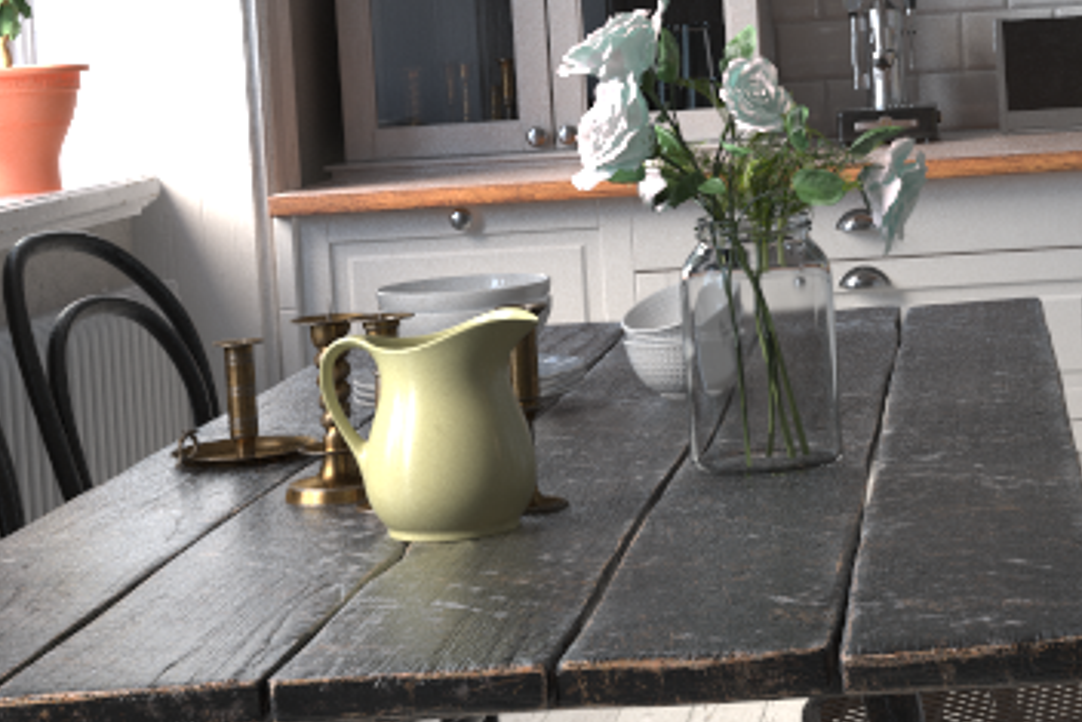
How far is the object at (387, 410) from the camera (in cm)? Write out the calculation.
Endpoints: (391, 309), (381, 515)
Actual size ≈ 17.3 cm
Size in pixels = √((391 - 381)² + (515 - 309)²) = 206 px
Focal length ≈ 2720 px
Distance from the camera = focal length × actual size / size in pixels = 2720 × 17.3 / 206 = 228.4 cm
